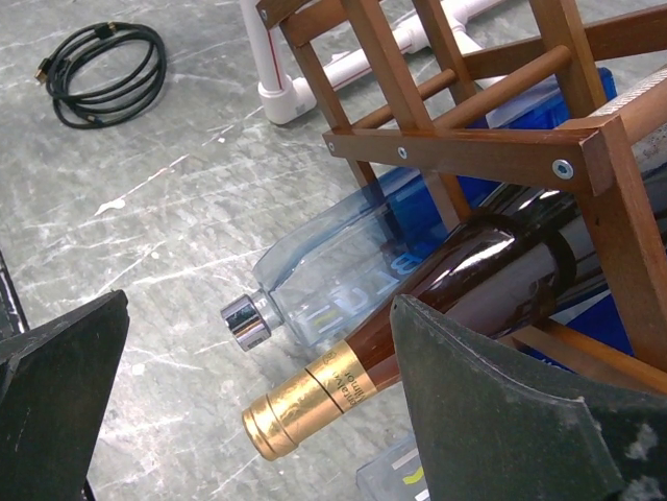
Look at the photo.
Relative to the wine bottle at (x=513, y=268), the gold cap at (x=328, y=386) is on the left in the image.
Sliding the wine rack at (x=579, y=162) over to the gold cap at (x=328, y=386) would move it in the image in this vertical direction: down.
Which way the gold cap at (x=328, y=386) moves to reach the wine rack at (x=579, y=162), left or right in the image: right.
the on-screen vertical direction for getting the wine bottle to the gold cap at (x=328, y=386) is down
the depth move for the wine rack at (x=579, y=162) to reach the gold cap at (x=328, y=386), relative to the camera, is farther
